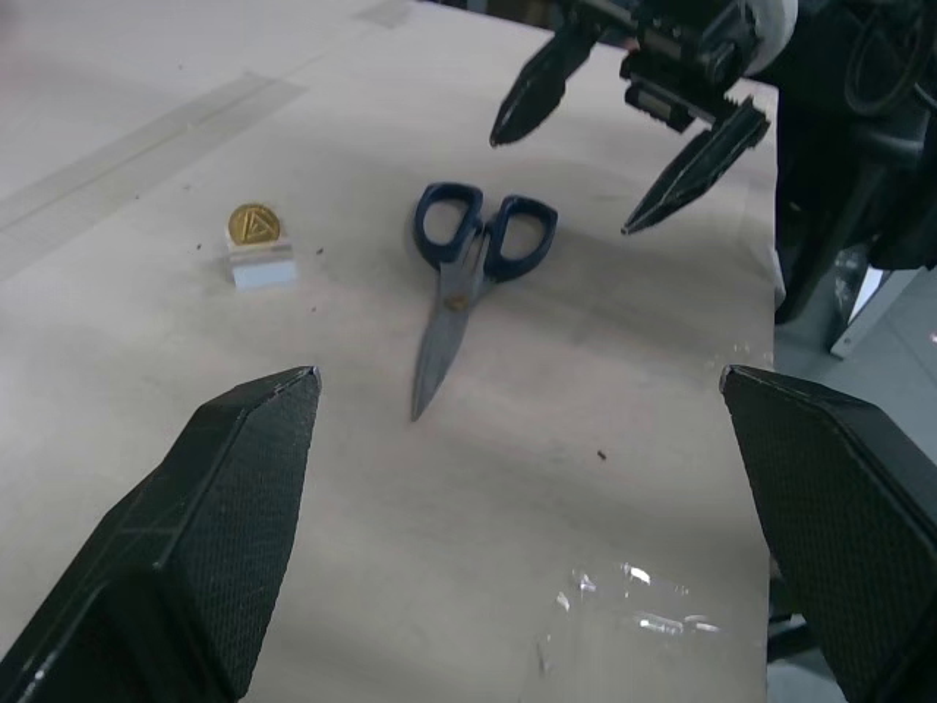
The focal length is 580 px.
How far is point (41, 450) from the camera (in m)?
0.21
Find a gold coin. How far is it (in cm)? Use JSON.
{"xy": [252, 226], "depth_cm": 27.5}
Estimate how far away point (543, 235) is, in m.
0.33
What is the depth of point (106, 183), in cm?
32.4
